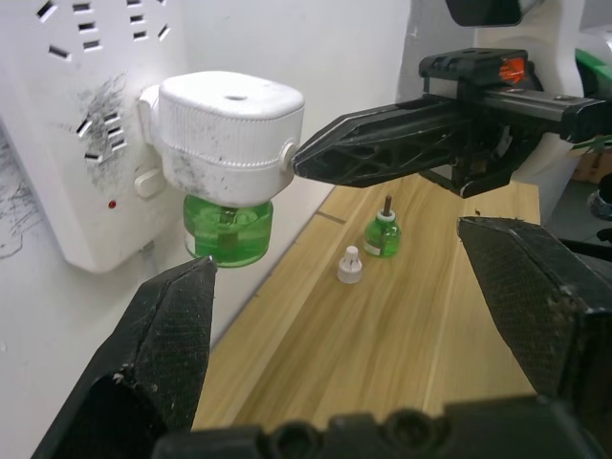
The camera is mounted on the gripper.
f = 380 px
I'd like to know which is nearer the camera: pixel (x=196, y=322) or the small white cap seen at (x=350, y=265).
pixel (x=196, y=322)
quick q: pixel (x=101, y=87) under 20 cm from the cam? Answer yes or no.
Yes.
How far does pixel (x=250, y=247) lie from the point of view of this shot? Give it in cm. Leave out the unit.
17.8
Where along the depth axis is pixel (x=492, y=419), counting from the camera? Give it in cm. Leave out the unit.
5.3
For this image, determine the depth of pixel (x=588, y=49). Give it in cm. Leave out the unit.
16.7
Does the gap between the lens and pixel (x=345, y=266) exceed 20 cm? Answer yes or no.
Yes.
